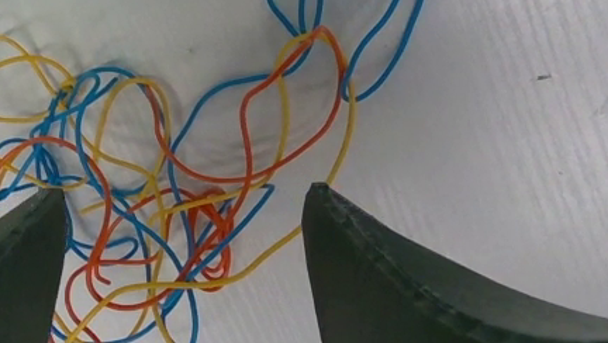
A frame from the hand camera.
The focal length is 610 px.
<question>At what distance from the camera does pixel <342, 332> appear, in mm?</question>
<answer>116</answer>
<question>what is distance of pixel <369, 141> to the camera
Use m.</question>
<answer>0.224</answer>
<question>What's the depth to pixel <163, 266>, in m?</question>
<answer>0.254</answer>
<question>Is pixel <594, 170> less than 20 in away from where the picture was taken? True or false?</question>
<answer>true</answer>
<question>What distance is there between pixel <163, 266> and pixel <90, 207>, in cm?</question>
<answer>4.0</answer>
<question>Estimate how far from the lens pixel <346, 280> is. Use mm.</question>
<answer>112</answer>
